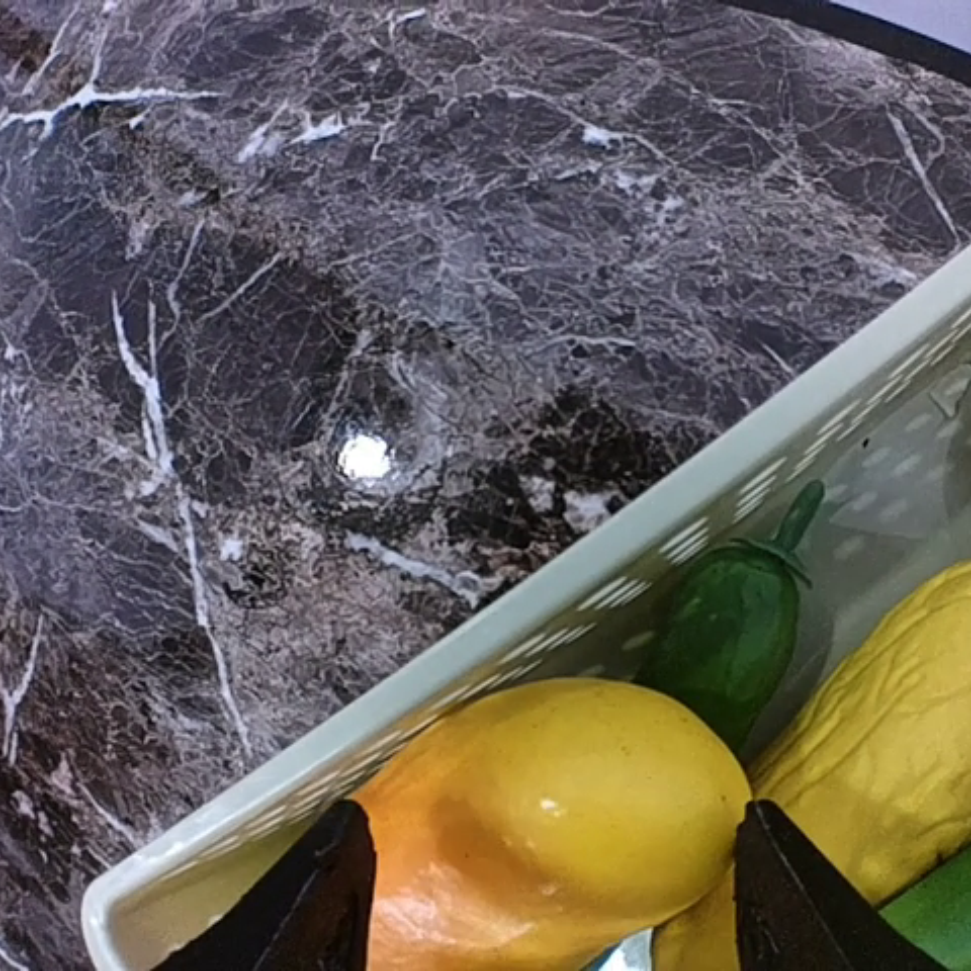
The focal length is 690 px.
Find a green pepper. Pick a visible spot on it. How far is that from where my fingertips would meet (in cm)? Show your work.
Where the fingertips would meet: at (553, 838), depth ≈ 9.4 cm
Green pepper: at (725, 646), depth ≈ 13.4 cm
Forward = object depth − fingertip depth = 13.4 − 9.4 = 4.0 cm
Right of the fingertips ≈ 3.5 cm
Down from the fingertips ≈ -2.0 cm
Total distance = √(forward² + right² + down²) = √(4.0² + 3.5² + (-2.0)²) = 5.7 cm
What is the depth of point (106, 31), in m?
0.247
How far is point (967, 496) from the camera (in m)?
0.152
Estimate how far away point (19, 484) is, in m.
0.218
